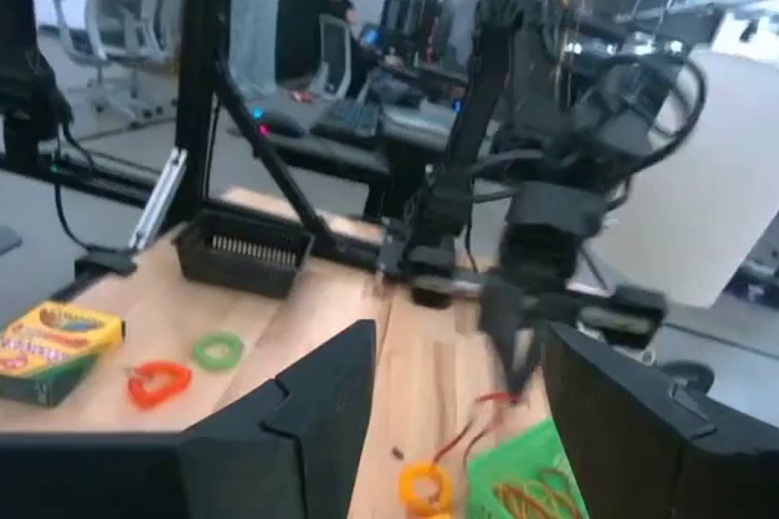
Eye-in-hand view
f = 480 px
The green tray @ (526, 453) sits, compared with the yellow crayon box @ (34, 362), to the right in the photo.
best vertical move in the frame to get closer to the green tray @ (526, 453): down
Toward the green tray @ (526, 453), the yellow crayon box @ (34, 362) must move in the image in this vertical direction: down.
